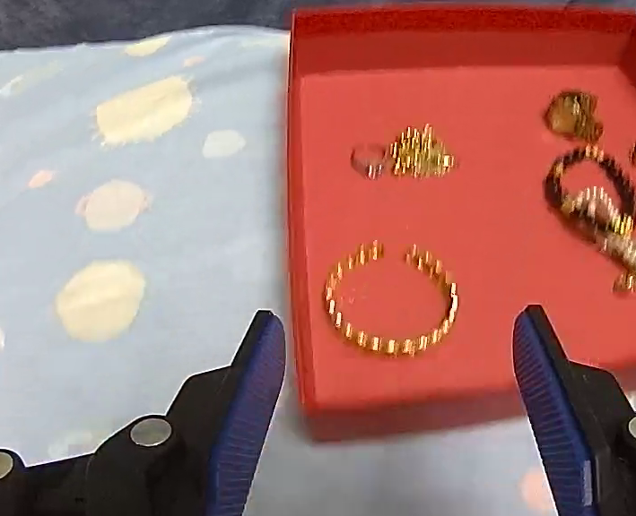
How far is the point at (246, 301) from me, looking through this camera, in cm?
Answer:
Roughly 25.6 cm
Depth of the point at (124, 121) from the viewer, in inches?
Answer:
Roughly 12.9 in
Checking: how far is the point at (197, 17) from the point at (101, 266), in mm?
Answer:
Roughly 631 mm
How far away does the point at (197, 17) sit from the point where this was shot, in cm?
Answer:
Roughly 77.7 cm
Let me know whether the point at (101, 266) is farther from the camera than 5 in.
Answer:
Yes
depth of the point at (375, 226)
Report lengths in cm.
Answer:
Roughly 27.8 cm
